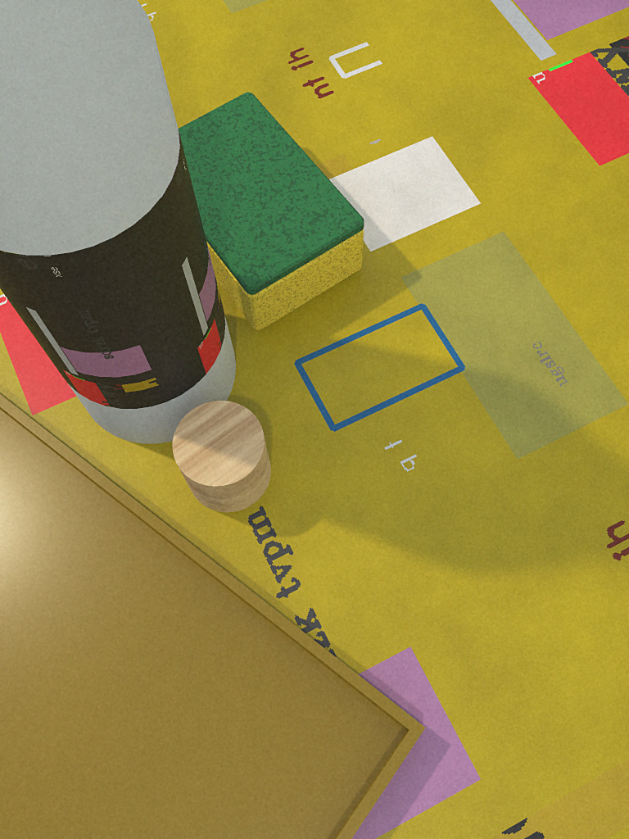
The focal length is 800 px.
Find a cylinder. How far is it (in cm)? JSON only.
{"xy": [223, 455], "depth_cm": 33.0}
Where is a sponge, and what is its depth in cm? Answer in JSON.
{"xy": [267, 211], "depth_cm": 37.5}
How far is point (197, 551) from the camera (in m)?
0.337
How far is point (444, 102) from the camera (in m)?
0.449
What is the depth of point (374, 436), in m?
0.371
